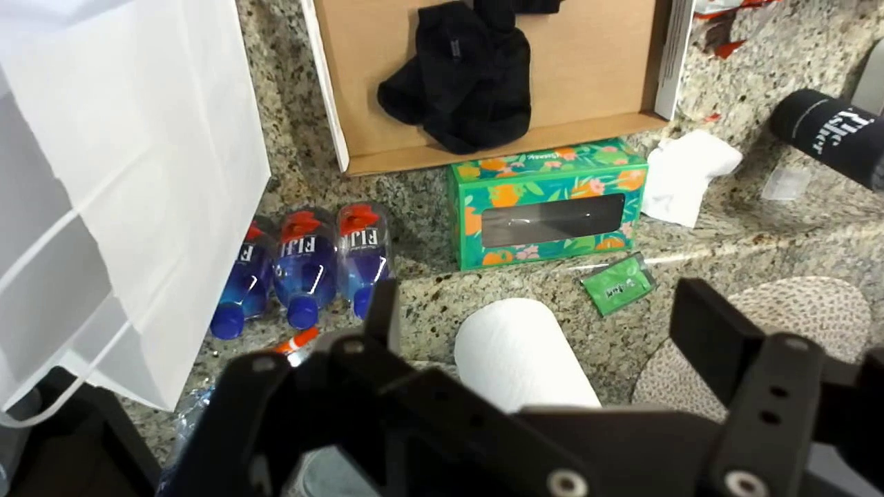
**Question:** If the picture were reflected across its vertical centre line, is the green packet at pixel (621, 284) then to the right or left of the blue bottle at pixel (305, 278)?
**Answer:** Left.

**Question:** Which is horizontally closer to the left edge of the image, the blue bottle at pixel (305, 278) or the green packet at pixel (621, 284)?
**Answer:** The blue bottle.

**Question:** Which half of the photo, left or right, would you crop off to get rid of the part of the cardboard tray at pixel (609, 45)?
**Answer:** Right.

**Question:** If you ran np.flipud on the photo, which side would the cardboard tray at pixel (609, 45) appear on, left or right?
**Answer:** Right.

